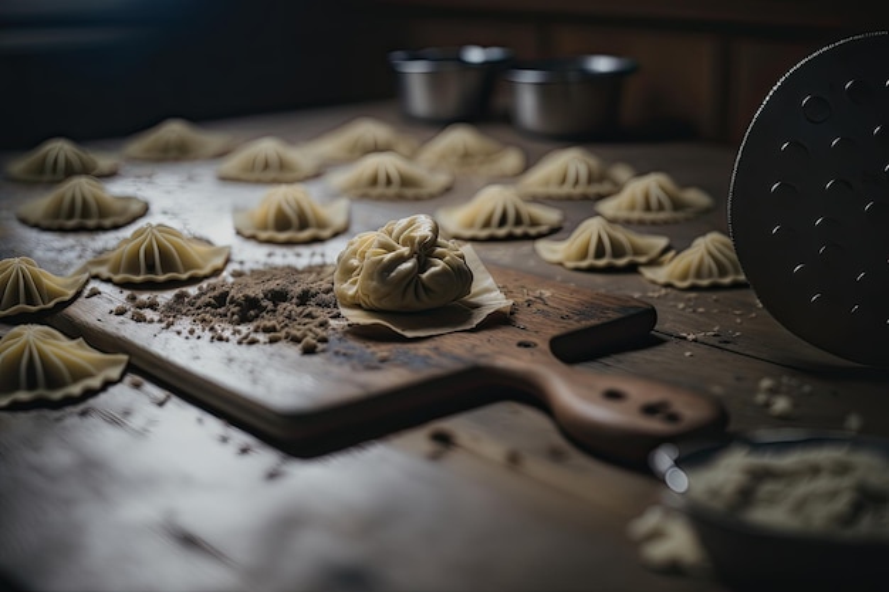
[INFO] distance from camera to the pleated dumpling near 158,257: 84.1 cm
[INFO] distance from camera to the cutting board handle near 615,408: 64.2 cm
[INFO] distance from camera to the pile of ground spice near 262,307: 76.8 cm
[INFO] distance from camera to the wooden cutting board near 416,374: 68.7 cm
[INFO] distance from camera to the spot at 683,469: 58.8 cm
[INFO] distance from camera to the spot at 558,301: 77.9 cm
